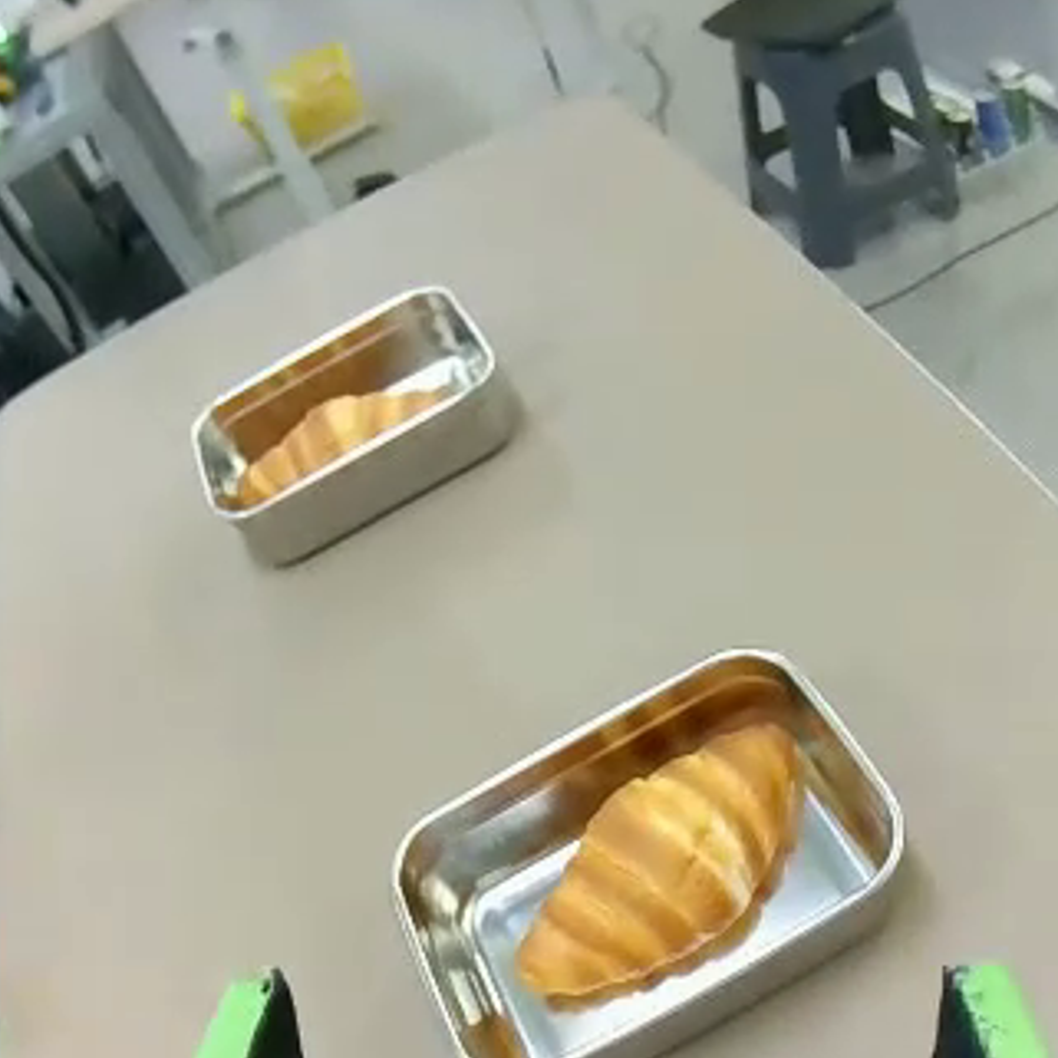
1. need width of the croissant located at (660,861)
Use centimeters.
The span of the croissant located at (660,861) from edge to edge is 7.5 cm.
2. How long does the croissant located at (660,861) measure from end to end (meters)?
The longest measurement of the croissant located at (660,861) is around 0.136 m.
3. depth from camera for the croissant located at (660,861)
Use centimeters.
The croissant located at (660,861) sits 45.3 cm from the camera.
